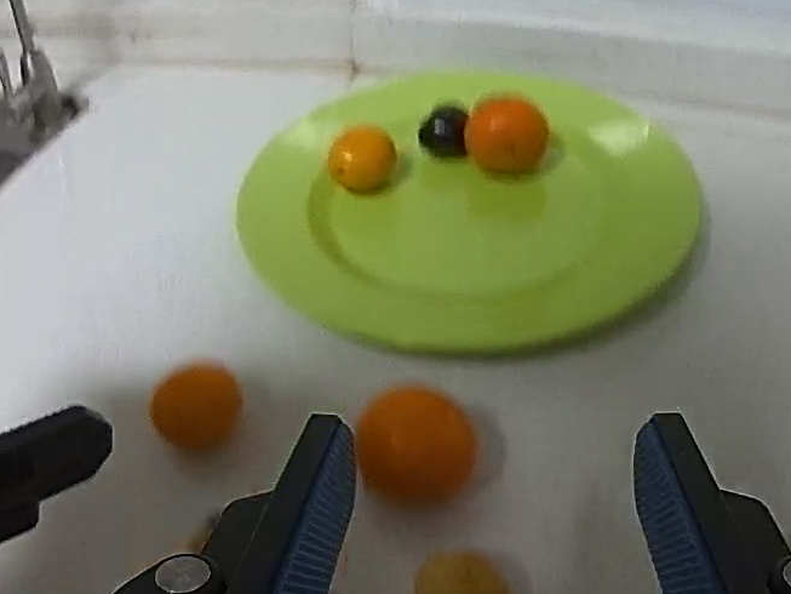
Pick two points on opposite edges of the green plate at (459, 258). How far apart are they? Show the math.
Real size ≈ 21.4 cm
Edge pixels: (236, 212), (701, 212)
Size in the image = 701 − 236 = 465 px
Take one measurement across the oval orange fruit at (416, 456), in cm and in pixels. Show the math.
Real size ≈ 3.7 cm
Edge pixels: (416, 386), (416, 502)
Size in the image = 502 − 386 = 116 px
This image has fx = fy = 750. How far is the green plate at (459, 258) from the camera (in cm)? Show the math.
Depth = focal length × real size / size in the image = 750 × 21.4 / 465 = 34.5 cm
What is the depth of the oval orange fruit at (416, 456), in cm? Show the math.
Depth = focal length × real size / size in the image = 750 × 3.7 / 116 = 23.9 cm
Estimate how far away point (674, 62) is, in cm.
44.1
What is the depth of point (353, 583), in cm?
21.3
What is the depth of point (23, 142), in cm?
45.8
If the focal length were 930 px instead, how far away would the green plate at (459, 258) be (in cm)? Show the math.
Depth = focal length × real size / size in the image = 930 × 21.4 / 465 = 42.8 cm
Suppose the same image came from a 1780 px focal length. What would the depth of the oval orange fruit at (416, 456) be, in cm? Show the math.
Depth = focal length × real size / size in the image = 1780 × 3.7 / 116 = 56.8 cm
